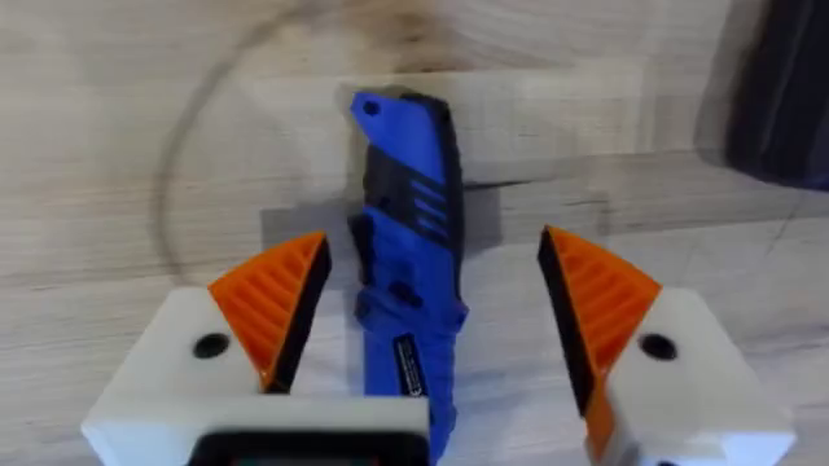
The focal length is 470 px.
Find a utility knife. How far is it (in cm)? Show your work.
Location: (404, 277)
Opposite edges: (360, 279), (460, 275)
Size in pixels = sqrt((460 - 360)^2 + (279 - 275)^2) = 100 px
Physical size ≈ 4.7 cm
Distance from the camera = focal length * physical size / size in pixels = 470 * 4.7 / 100 = 22.1 cm
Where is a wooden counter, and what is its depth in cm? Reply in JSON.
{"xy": [118, 144], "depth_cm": 21.8}
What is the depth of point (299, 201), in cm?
23.8
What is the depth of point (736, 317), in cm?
30.3
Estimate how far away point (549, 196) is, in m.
0.26
